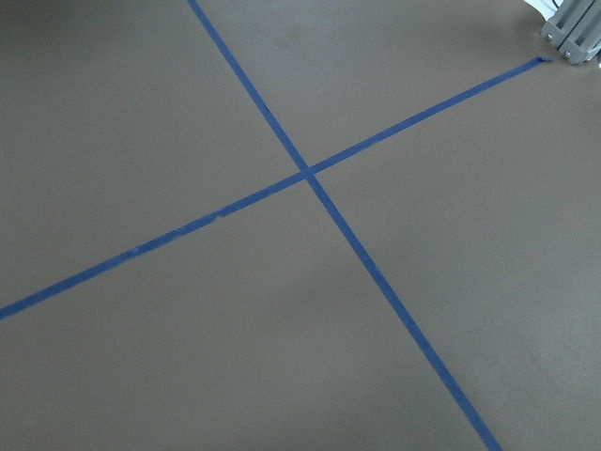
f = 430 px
### Is the point at 4,120 at less than 14 inches from the camera?
No

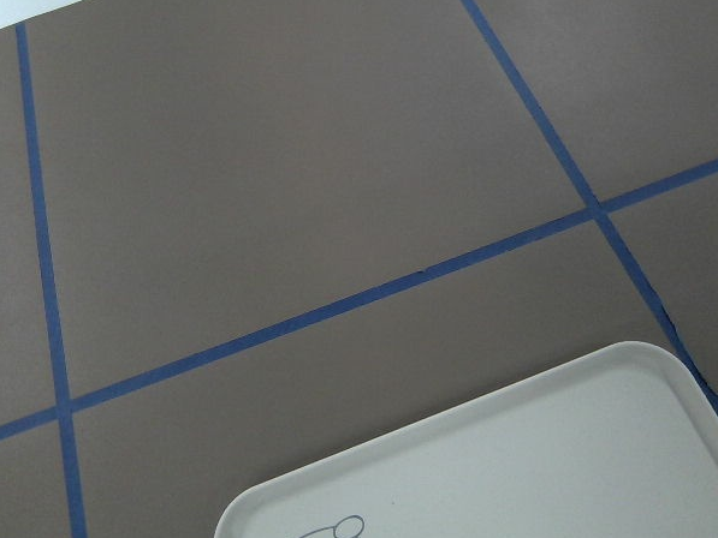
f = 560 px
### Is the point at 356,274 at less than 10 inches from the camera?
No

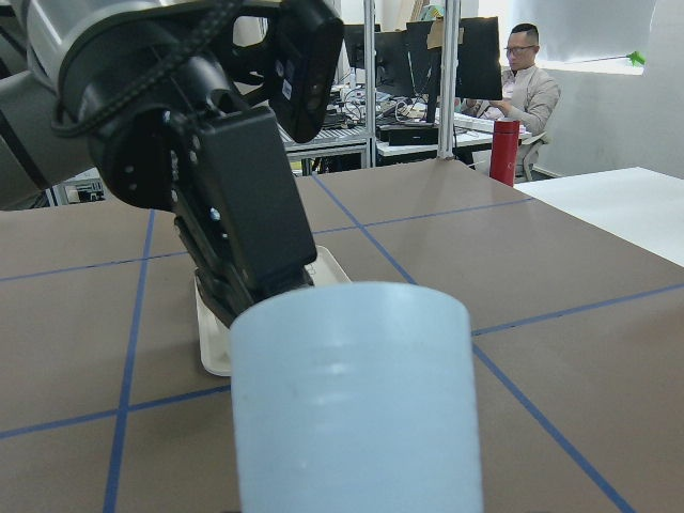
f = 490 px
### Is the point at 157,121 at less than 17 inches from the camera?
Yes

